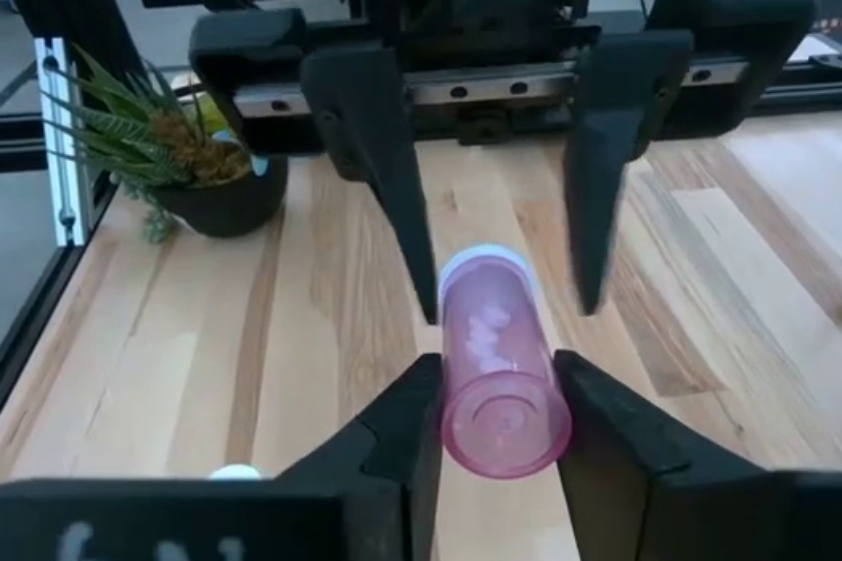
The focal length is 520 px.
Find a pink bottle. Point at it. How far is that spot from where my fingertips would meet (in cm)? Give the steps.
Where the fingertips would meet: pixel (493, 376), depth ≈ 10.9 cm
Pink bottle: pixel (505, 410), depth ≈ 8.8 cm
Forward = object depth - fingertip depth = 8.8 - 10.9 = -2.1 cm
Right of the fingertips ≈ 0.0 cm
Down from the fingertips ≈ 0.2 cm
Straight-line distance = sqrt(forward^2 + right^2 + down^2) = sqrt((-2.1)^2 + 0.0^2 + 0.2^2) = 2.1 cm
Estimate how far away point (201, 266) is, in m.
0.368
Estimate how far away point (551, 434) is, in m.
0.090
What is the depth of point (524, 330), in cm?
10.5
